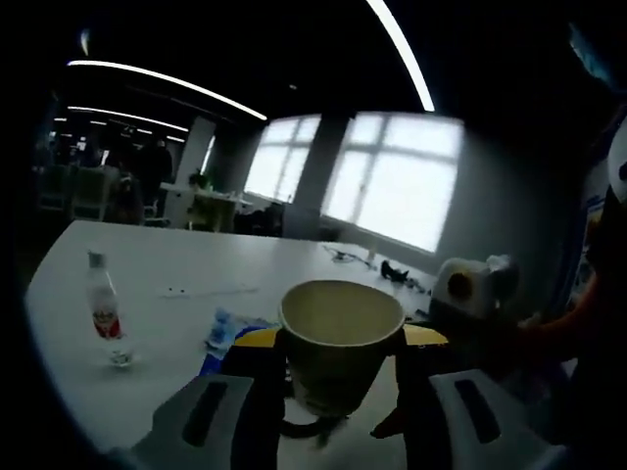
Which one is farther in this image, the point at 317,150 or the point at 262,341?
the point at 317,150

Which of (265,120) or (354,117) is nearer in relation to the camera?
(354,117)

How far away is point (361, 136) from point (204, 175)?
2.617 m

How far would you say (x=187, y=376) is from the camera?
0.659 feet

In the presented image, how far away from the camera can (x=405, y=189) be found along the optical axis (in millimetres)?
2435

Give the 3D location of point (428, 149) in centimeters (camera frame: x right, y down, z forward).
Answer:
(119.3, -115.3, 226.3)

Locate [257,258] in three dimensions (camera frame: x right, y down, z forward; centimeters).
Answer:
(-32.2, 7.7, 82.8)

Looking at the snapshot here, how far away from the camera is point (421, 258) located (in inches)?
89.56

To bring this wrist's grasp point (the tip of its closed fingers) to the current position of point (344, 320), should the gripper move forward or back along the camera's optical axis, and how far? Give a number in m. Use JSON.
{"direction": "forward", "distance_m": 0.019}

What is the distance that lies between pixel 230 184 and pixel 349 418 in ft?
17.550

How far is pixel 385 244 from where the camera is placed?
2541 mm

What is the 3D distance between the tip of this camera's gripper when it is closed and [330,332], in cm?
2.4

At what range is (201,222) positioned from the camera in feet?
11.760

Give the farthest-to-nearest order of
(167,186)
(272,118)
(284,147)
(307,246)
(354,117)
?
(272,118) → (284,147) → (354,117) → (167,186) → (307,246)

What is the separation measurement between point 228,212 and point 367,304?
3464 millimetres

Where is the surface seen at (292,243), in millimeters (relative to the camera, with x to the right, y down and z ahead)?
(-266, 18, 1310)

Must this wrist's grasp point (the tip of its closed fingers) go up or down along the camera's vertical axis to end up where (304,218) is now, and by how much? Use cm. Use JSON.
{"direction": "up", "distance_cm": 23.2}

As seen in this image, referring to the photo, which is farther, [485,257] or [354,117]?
[354,117]

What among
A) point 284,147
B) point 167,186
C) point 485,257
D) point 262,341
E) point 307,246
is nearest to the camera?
point 262,341

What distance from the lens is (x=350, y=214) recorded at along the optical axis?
282.4 cm

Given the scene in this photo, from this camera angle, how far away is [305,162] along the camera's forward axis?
3.291m

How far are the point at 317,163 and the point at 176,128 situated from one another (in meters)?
4.491

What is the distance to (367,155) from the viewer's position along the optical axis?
8.952 ft

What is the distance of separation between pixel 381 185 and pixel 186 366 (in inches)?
106.10

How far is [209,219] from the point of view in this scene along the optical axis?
3424 millimetres

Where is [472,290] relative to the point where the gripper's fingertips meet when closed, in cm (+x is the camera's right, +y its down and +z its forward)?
(12.5, -0.6, 2.7)

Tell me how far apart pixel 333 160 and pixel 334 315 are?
3.110 meters
